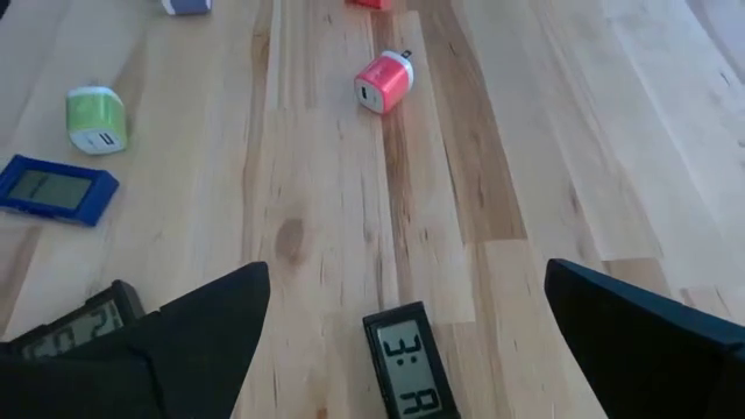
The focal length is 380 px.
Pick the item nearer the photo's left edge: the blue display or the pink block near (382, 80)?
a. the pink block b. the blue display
b
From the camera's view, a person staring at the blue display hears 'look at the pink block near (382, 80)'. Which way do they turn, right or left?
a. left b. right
b
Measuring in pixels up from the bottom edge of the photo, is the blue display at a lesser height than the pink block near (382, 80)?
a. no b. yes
b
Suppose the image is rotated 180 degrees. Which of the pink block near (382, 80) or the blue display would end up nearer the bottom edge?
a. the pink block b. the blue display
a
